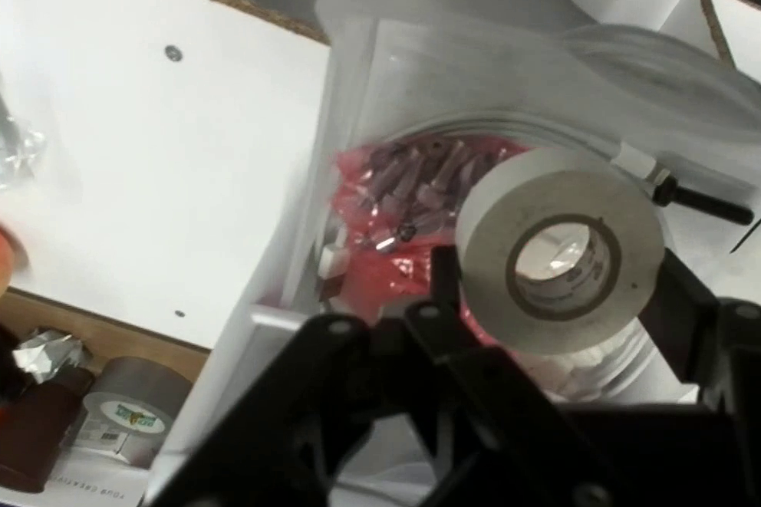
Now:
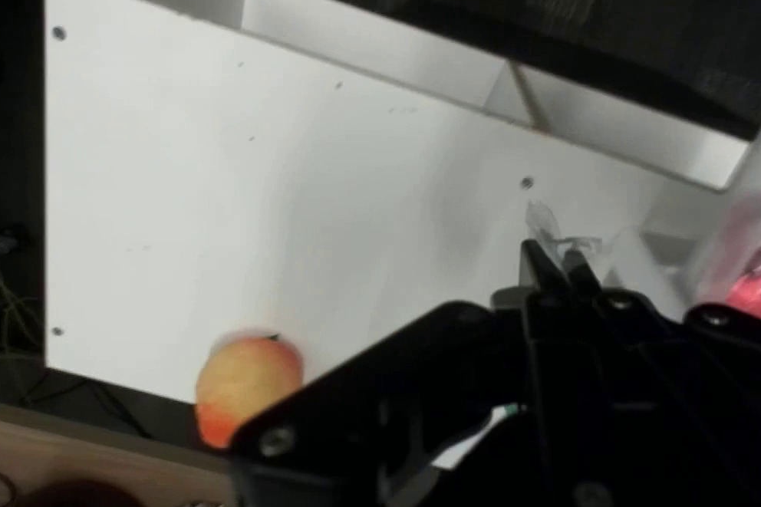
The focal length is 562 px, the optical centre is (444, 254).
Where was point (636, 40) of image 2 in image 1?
out of view
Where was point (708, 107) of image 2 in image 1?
out of view
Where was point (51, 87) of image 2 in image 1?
out of view
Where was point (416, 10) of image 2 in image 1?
out of view
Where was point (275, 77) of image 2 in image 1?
out of view
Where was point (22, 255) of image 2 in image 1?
out of view
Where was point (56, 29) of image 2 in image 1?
out of view
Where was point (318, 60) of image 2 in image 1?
out of view
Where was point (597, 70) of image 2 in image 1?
out of view
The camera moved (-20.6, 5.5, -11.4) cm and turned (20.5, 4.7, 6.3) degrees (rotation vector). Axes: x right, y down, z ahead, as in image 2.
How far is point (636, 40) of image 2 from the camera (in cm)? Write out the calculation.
Match in image 1: out of view, so can't triangulate
Depth by eye ≈ 106.5 cm
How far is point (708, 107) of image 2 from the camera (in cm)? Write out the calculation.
Match in image 1: out of view, so can't triangulate
Depth by eye ≈ 77.4 cm
